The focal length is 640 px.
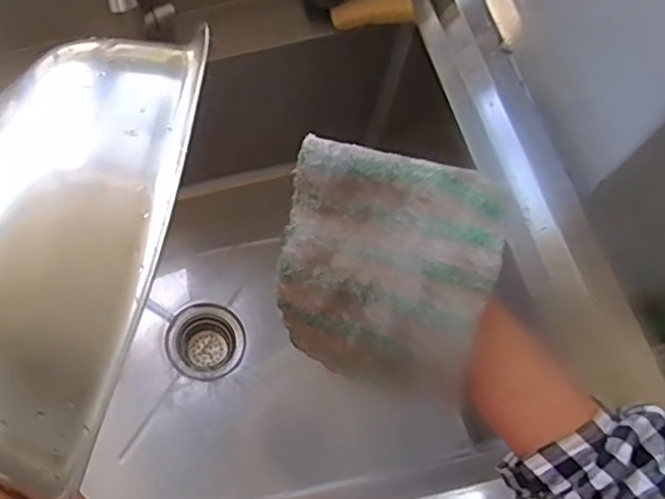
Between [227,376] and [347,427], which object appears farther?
[347,427]

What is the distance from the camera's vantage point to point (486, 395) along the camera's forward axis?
42.2cm

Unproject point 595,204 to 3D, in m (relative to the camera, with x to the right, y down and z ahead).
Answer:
(0.436, -0.070, 1.213)

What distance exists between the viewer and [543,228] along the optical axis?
2.306ft

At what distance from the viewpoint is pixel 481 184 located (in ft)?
1.45

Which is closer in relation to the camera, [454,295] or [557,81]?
[454,295]

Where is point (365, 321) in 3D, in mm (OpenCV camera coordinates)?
(20, 52, 453)

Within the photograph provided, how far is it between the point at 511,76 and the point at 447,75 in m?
0.07

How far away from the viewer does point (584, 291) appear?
0.67 meters

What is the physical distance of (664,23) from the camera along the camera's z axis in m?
0.67

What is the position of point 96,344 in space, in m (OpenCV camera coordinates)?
(-0.107, 0.043, 0.270)

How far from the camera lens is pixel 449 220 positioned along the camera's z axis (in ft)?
1.40

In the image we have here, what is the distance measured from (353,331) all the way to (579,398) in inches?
5.66

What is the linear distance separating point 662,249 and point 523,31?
0.55 metres

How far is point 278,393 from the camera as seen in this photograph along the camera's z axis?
111.6cm

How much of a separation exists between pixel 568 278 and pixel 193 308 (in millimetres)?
494

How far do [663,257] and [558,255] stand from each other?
597mm

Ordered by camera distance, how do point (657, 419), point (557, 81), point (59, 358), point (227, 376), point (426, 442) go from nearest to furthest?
point (59, 358) → point (657, 419) → point (557, 81) → point (227, 376) → point (426, 442)

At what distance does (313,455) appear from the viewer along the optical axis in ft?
3.65

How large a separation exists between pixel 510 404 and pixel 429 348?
0.06 metres

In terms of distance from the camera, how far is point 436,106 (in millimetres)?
787

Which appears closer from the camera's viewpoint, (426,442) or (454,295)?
(454,295)

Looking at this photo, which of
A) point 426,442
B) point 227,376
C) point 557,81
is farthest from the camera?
point 426,442
